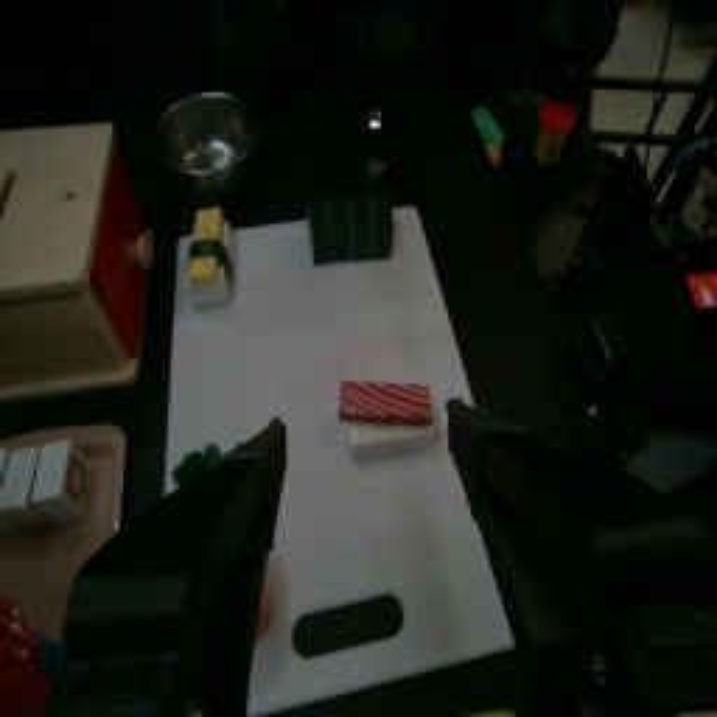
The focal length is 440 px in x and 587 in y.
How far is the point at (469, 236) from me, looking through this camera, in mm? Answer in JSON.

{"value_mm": 472}

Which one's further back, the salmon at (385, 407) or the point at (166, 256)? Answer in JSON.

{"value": "point at (166, 256)"}

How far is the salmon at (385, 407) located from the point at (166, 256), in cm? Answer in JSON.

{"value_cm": 26.4}

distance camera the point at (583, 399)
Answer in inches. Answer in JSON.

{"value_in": 15.2}

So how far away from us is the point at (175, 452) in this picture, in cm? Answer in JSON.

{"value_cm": 35.9}

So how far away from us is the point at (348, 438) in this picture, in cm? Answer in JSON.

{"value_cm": 36.7}

